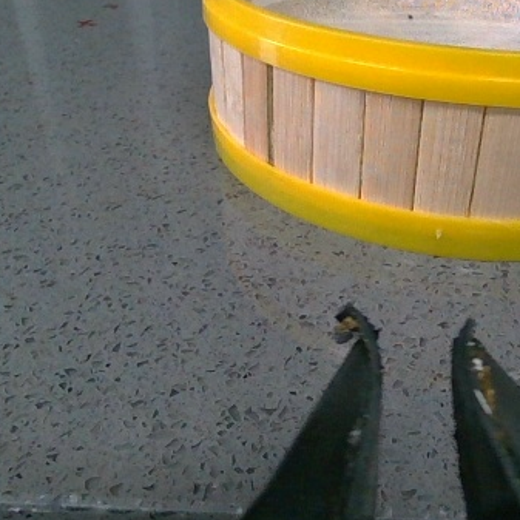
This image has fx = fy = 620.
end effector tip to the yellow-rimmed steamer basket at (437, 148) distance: 92 millimetres
